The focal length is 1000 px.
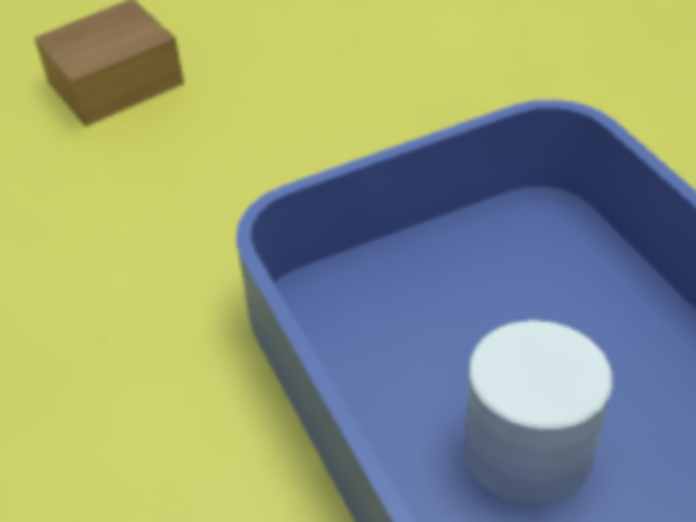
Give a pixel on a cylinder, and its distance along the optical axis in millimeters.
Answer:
(536,411), 250 millimeters

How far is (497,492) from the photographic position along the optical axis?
10.76 inches

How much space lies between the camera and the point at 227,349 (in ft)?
1.05

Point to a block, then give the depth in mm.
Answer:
(110, 61), 399 mm

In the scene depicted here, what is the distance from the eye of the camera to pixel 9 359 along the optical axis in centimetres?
32.0

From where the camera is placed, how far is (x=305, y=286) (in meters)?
0.33

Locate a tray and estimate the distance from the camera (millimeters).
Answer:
(684, 427), 289 millimeters
